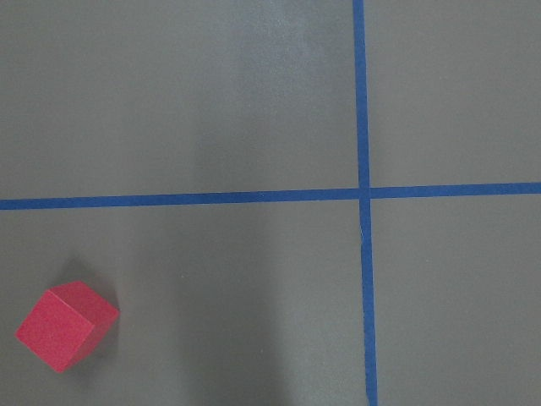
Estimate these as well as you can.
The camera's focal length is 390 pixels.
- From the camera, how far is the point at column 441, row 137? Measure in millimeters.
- Somewhere near 359 millimeters.
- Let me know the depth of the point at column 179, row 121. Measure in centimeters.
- Its depth is about 37.2 centimeters.
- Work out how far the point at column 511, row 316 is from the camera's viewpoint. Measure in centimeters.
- Its depth is about 35.2 centimeters.
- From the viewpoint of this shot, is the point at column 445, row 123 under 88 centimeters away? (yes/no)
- Yes
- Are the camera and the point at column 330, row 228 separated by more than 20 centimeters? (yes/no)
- Yes
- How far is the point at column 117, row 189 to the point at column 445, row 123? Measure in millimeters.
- They're about 314 millimeters apart.
